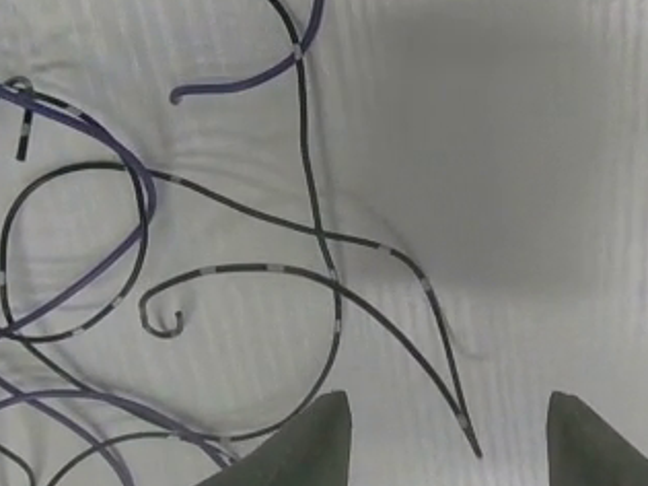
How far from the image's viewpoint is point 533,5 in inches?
6.19

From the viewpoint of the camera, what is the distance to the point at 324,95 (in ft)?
0.566

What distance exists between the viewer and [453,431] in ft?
0.634

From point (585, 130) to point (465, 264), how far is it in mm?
39

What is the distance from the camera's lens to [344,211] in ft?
0.590

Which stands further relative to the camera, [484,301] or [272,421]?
[272,421]

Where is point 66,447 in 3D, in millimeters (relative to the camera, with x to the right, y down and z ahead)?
(-67, 54, 218)

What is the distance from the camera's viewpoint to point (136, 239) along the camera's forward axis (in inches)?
7.59

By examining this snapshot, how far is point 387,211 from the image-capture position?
0.178 m

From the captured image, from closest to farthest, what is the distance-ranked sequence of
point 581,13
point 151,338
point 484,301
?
point 581,13, point 484,301, point 151,338

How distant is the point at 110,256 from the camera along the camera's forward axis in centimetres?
19.6

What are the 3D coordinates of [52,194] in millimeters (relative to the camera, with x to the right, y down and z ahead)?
(-60, -10, 193)

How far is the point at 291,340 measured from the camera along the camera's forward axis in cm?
19.4

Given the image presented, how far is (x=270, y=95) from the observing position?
0.574ft

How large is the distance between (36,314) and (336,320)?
0.241 feet

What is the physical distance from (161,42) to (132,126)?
0.064 feet

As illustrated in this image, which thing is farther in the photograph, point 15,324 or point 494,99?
point 15,324

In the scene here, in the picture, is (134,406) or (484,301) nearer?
(484,301)

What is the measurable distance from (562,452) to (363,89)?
85mm

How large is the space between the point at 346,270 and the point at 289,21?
54 millimetres

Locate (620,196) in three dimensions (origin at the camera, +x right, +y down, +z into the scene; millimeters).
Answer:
(63, -10, 165)

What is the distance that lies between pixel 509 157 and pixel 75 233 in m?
0.100

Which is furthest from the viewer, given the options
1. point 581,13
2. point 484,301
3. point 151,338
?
point 151,338
